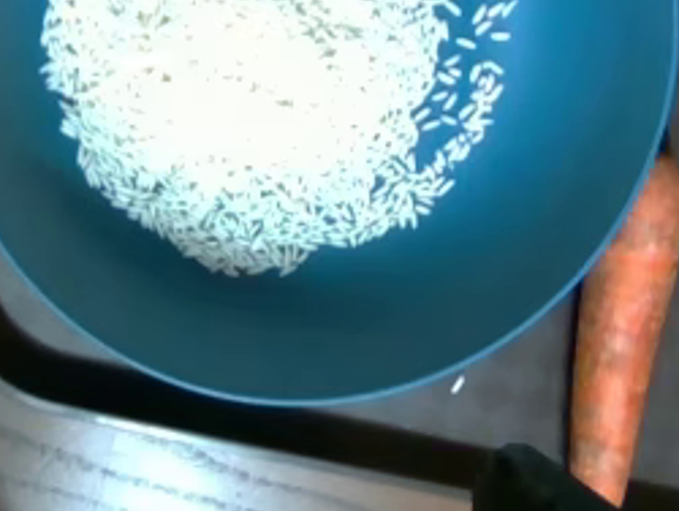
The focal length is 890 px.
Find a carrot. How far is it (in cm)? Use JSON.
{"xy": [628, 289], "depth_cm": 28.2}
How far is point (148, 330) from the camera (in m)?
0.27
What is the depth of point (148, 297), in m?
0.28
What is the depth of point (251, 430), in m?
0.31
